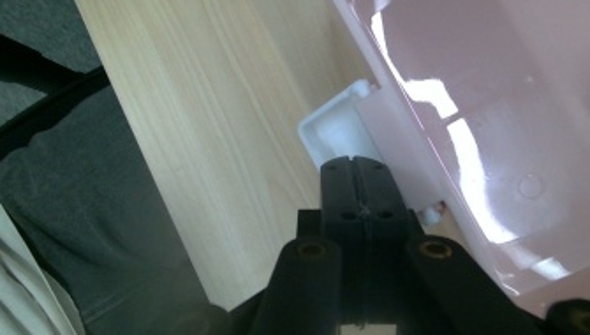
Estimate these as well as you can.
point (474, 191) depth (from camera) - 21 centimeters
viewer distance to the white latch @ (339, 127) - 10 centimeters
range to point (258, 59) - 24 centimeters
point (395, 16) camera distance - 21 centimeters
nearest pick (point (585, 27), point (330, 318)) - point (330, 318)
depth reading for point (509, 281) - 21 centimeters
